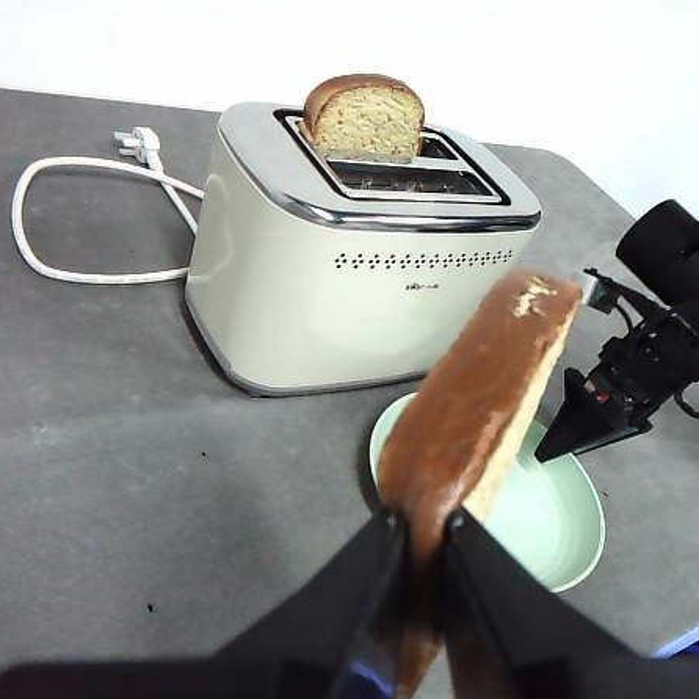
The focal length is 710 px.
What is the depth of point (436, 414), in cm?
12.7
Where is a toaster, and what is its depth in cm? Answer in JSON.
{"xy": [339, 273], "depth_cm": 48.1}
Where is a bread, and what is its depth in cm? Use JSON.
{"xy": [359, 116], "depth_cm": 52.7}
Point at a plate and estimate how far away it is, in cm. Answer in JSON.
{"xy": [544, 517], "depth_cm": 57.5}
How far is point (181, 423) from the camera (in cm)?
51.2
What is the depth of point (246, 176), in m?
0.47
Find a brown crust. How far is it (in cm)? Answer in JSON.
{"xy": [333, 86], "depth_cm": 50.9}
